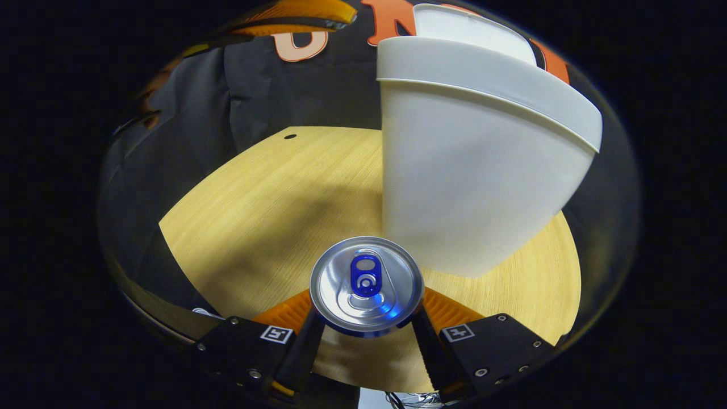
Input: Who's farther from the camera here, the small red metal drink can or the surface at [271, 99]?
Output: Not in this picture.
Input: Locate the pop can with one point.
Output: [366, 284]
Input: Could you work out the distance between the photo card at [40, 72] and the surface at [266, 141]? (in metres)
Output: Photo card not visible.
